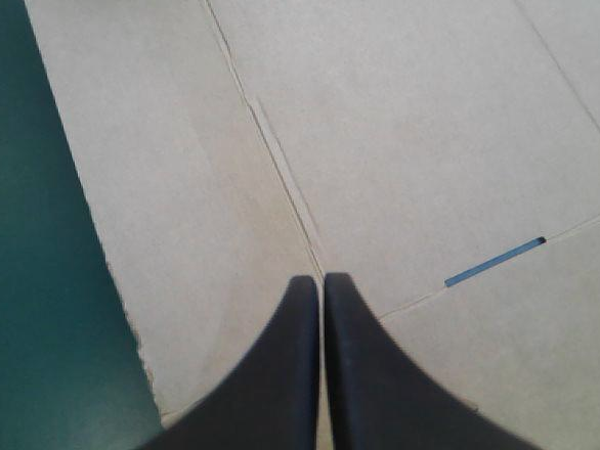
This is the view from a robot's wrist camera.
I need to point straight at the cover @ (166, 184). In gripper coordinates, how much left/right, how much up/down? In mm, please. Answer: left 85 mm, then down 34 mm
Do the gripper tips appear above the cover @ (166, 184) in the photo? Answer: no
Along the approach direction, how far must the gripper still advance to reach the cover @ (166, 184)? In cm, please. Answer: 17.0 cm
